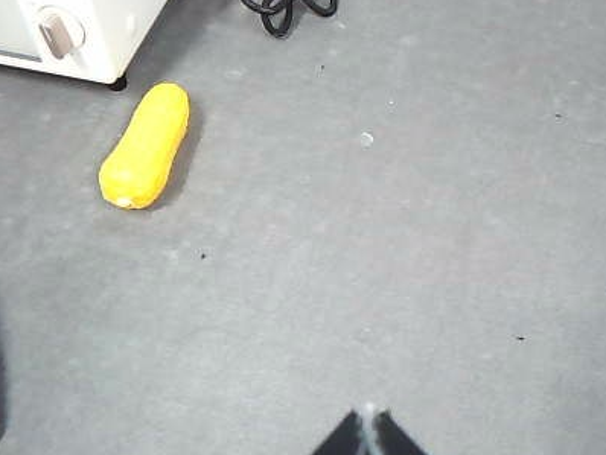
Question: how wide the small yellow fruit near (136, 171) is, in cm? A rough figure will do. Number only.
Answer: 4

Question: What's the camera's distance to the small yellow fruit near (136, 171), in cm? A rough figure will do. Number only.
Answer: 52

